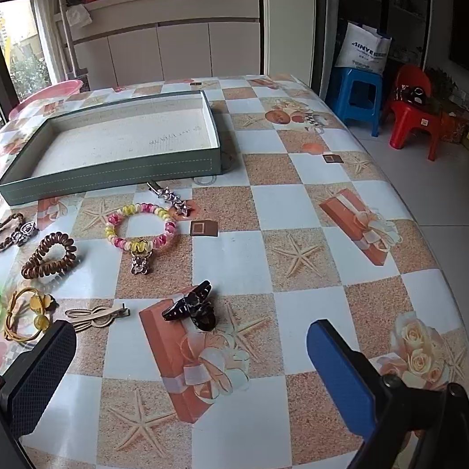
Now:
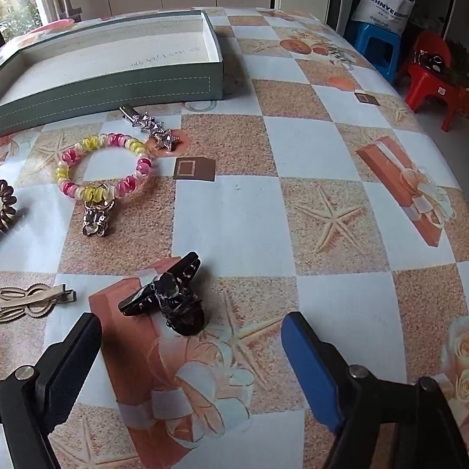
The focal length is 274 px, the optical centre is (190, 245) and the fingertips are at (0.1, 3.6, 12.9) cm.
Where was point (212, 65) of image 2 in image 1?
[212, 150]
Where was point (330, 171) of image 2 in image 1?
[298, 222]
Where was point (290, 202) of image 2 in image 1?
[269, 246]
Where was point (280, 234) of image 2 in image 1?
[262, 267]
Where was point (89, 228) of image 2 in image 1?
[136, 269]
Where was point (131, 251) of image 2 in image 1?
[166, 283]
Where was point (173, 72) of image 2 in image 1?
[184, 156]
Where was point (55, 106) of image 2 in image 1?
[94, 178]
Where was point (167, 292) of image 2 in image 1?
[192, 302]
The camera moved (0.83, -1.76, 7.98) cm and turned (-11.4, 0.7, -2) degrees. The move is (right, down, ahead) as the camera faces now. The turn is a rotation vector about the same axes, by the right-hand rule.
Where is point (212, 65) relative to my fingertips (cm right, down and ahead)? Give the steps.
Match in image 1: (212, 150)
Lens distortion: too large to triangulate
Depth by eye ≈ 17.5 cm
Right of the camera ≈ 1.7 cm
Down from the camera ≈ -13.6 cm
From the fingertips = (right, down, depth) − fingertips = (1.7, -13.6, 17.5) − (0.1, 3.6, 12.9) = (1.6, -17.2, 4.6) cm
Between the fingers? no
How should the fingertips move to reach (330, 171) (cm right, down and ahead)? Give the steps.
Match in image 1: (298, 222)
Lens distortion: too large to triangulate
Depth by eye ≈ 16.2 cm
Right of the camera ≈ 9.4 cm
Down from the camera ≈ -4.9 cm
From the fingertips = (right, down, depth) − fingertips = (9.4, -4.9, 16.2) − (0.1, 3.6, 12.9) = (9.3, -8.5, 3.3) cm
Between the fingers? no
